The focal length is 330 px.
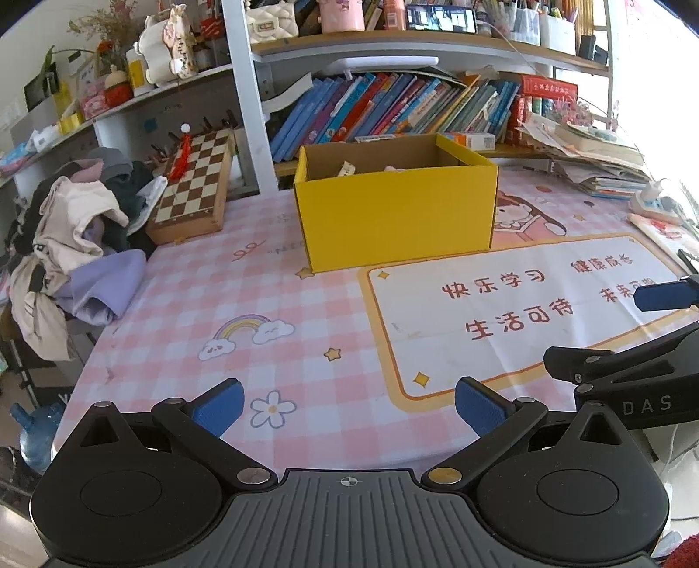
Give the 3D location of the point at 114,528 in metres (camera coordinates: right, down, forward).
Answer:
(-0.042, 0.041, 0.035)

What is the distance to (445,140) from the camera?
1.524 ft

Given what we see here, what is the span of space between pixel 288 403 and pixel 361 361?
0.074 meters

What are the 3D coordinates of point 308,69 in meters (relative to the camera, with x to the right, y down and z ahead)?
(-0.115, -0.630, 0.718)

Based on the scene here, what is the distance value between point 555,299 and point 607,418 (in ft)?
0.973

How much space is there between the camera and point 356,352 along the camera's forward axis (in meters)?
0.294

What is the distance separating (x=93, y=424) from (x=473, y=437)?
231mm

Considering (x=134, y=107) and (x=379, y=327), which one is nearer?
(x=379, y=327)

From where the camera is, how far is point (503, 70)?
0.716m

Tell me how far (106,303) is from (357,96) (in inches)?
25.19

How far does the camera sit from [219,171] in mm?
549

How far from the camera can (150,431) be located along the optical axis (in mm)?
79

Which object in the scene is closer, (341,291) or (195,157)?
(341,291)

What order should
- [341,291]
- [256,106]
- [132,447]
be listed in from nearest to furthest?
[132,447] < [341,291] < [256,106]

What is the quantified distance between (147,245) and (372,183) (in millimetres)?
435

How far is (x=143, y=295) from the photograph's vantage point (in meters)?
0.411

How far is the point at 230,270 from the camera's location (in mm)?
430

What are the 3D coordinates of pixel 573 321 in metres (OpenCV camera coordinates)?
(0.236, 0.021, 0.287)

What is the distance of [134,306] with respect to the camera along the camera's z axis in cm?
39.1

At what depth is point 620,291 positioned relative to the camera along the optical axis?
311 millimetres

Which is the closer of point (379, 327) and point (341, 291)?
point (379, 327)

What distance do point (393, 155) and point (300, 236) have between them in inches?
8.34

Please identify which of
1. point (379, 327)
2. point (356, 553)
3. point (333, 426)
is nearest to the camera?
point (356, 553)
